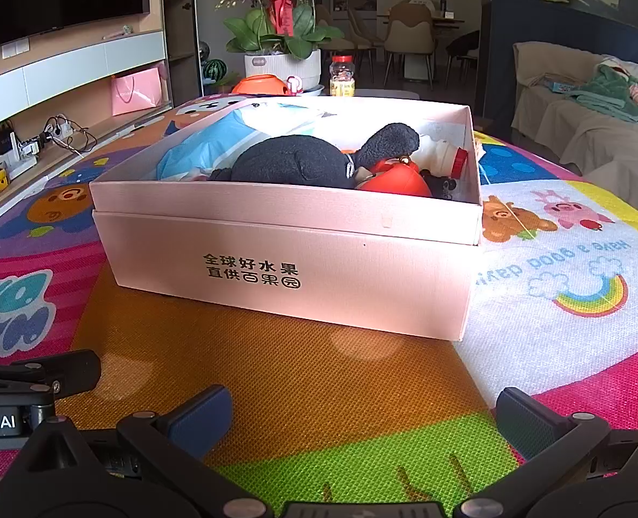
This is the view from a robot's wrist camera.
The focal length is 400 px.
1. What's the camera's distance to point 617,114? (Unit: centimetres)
Around 98.8cm.
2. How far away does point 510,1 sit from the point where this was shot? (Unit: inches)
I'd say 62.5in.
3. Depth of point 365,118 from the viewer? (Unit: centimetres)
Depth: 31.6cm.
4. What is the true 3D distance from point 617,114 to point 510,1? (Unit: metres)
About 1.047m, straight-line.
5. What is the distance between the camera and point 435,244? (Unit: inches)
I'd say 5.9in.
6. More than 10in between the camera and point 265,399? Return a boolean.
False
